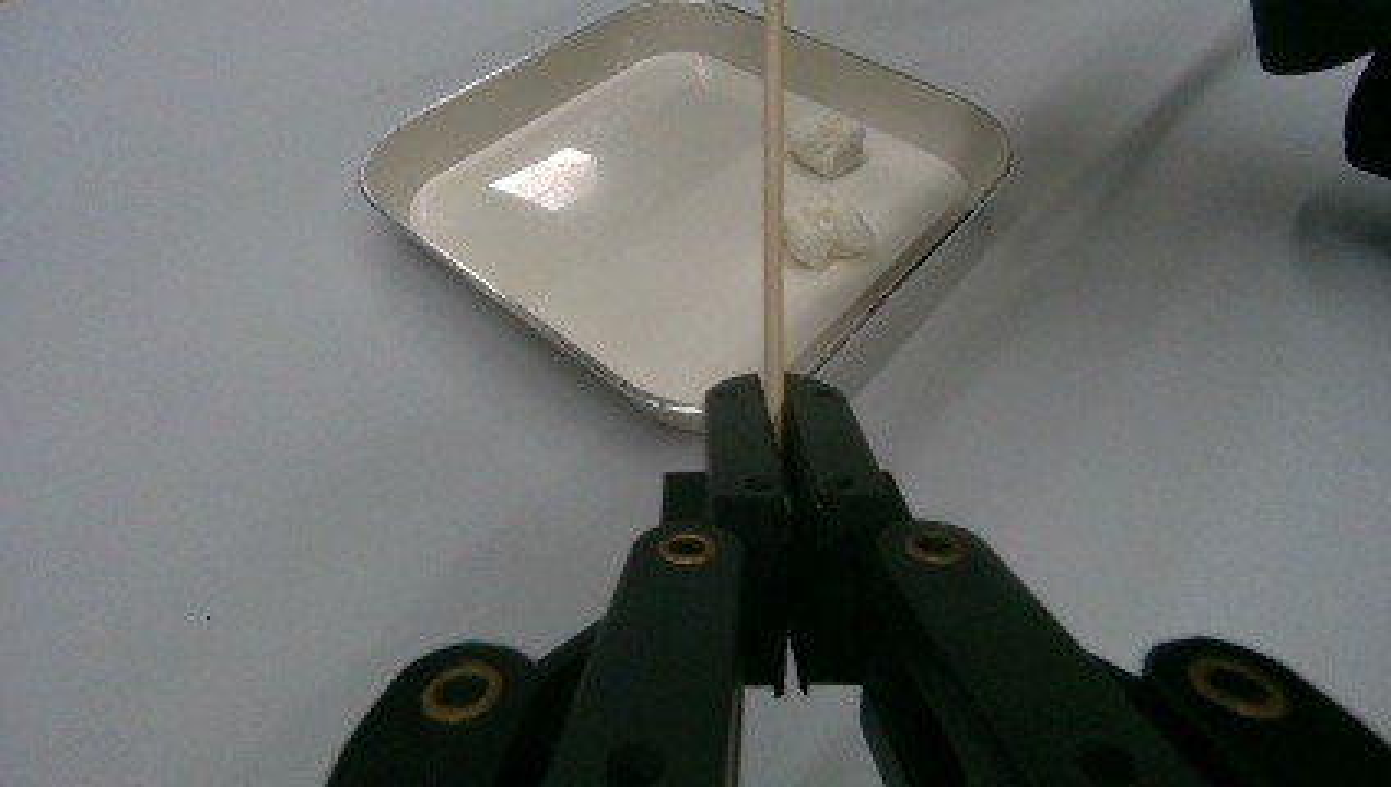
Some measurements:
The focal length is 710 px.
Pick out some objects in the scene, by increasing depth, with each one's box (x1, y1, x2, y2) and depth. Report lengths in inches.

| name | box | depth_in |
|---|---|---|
| white crumpled piece | [784, 190, 876, 269] | 7.6 |
| white crumpled piece | [787, 111, 866, 180] | 8.6 |
| silver metal tray | [361, 3, 1010, 430] | 8.7 |

